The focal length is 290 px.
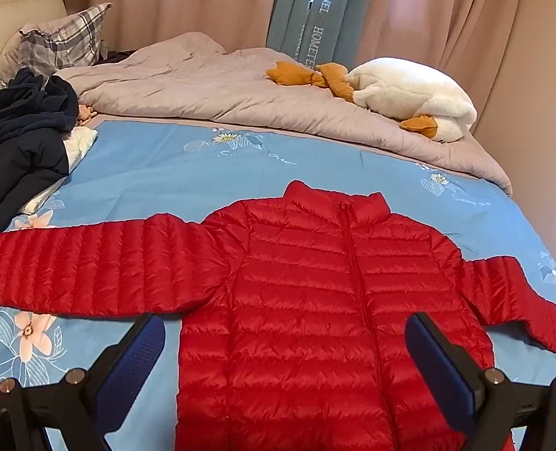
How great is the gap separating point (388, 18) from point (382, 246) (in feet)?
4.218

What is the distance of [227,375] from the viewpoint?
0.254m

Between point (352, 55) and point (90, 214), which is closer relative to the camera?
point (90, 214)

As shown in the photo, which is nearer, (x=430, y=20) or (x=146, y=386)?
(x=146, y=386)

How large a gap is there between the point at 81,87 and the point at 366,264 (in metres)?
0.896

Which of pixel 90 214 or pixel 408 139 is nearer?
pixel 90 214

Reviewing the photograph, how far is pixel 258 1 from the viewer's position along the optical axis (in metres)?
1.047

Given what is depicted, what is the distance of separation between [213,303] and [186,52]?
1184 millimetres

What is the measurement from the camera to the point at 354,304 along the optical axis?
348 millimetres

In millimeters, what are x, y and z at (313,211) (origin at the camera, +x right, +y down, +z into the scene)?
(57, -22, 463)

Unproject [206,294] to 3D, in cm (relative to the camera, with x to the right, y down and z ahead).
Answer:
(-8.2, 7.9, 31.9)

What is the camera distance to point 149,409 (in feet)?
0.738

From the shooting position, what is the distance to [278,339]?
0.289 meters

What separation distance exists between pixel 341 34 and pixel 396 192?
1027 millimetres

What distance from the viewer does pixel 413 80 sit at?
2.508 ft

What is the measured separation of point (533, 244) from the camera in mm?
562

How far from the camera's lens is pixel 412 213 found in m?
0.562

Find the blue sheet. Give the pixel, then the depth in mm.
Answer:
(175,170), 530 mm
